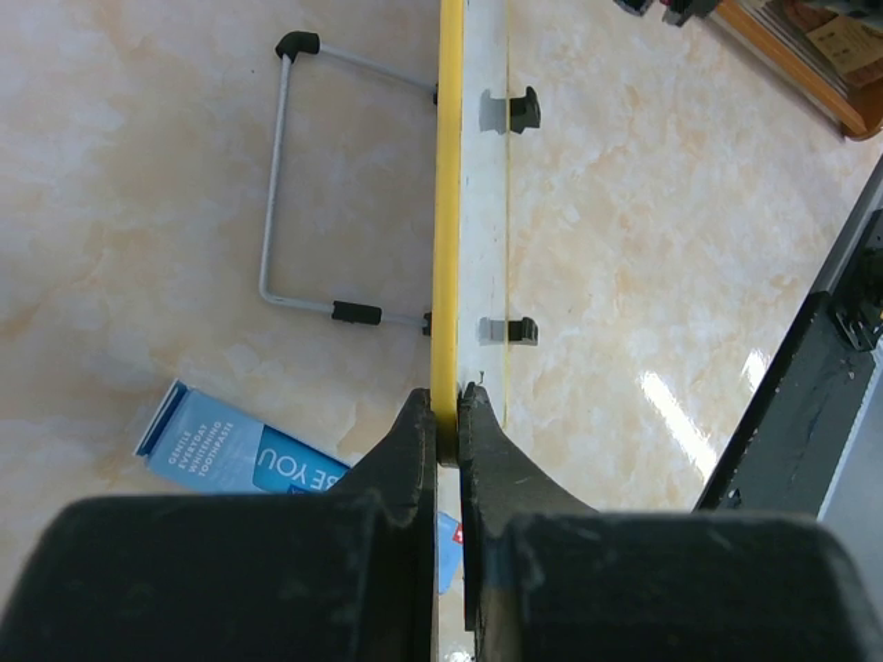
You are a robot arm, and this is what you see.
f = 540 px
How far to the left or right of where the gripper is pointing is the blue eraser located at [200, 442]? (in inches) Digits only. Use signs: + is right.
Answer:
-4.2
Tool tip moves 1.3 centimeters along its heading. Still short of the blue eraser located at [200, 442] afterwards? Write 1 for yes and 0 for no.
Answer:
1
